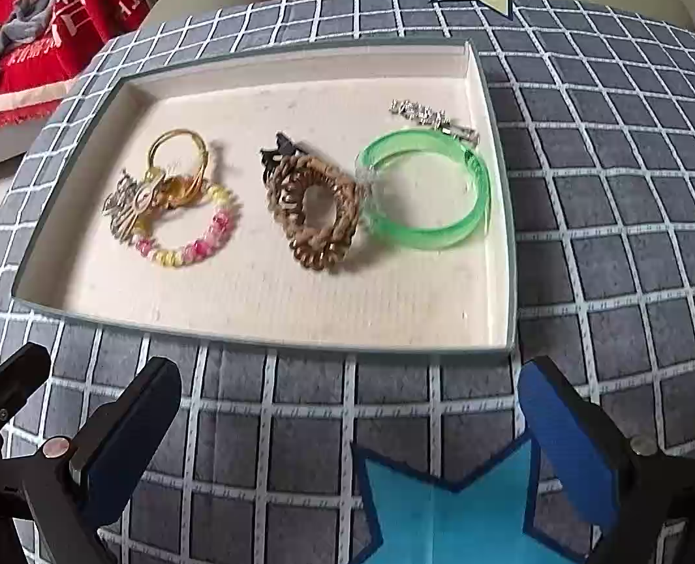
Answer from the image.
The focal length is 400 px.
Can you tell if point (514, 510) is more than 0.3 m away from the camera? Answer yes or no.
no
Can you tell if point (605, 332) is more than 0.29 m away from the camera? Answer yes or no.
no
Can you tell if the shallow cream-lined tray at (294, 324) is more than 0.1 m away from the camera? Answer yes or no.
yes
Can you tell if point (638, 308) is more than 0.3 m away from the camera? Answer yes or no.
no
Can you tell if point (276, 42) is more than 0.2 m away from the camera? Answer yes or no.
yes
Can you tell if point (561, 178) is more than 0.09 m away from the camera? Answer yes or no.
yes
